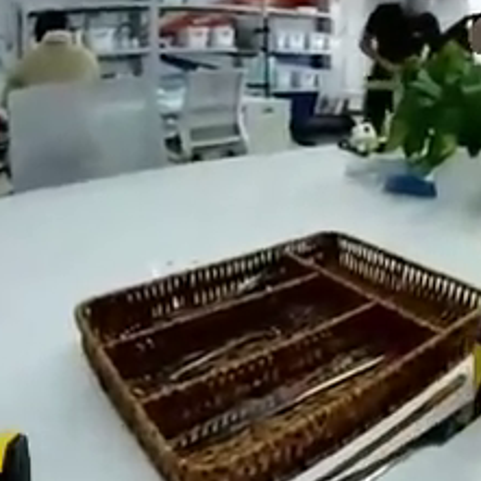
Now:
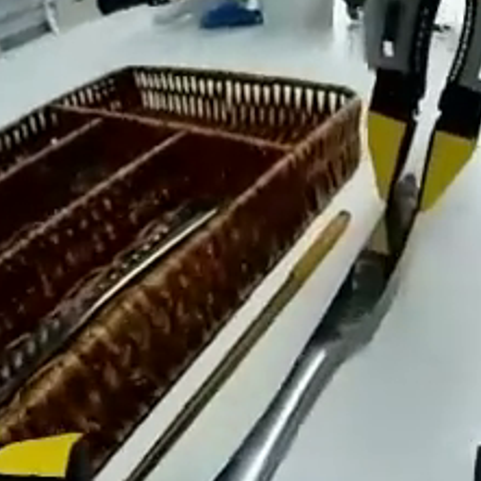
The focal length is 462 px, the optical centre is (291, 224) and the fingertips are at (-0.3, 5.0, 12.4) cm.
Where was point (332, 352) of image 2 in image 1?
[433, 450]
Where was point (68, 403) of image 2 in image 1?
[283, 442]
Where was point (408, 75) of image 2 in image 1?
out of view
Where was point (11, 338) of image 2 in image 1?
[245, 398]
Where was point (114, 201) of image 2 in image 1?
[326, 337]
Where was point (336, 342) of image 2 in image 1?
[437, 440]
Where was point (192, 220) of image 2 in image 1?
[369, 359]
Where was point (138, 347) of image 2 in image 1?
[327, 423]
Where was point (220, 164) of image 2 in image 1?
[391, 325]
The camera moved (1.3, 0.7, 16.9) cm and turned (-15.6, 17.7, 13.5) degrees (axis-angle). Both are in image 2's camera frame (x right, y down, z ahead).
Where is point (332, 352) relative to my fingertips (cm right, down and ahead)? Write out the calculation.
Same point in image 1: (433, 450)
Lens distortion: too large to triangulate
Depth by eye ≈ 19.7 cm
Right of the camera ≈ 1.8 cm
Down from the camera ≈ 5.6 cm
From the fingertips = (right, down, depth) - fingertips = (1.8, 5.6, 19.7) - (-0.3, 5.0, 12.4) = (2.1, 0.6, 7.3) cm
Is that point where the fingertips would close? no
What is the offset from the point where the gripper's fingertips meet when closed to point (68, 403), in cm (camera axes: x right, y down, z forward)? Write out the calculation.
Same point in image 1: (283, 442)
Lens distortion: too large to triangulate
Depth by eye ≈ 13.5 cm
Right of the camera ≈ -7.6 cm
Down from the camera ≈ 6.1 cm
From the fingertips = (right, down, depth) - fingertips = (-7.6, 6.1, 13.5) - (-0.3, 5.0, 12.4) = (-7.3, 1.1, 1.1) cm
Is that point where the fingertips would close? no
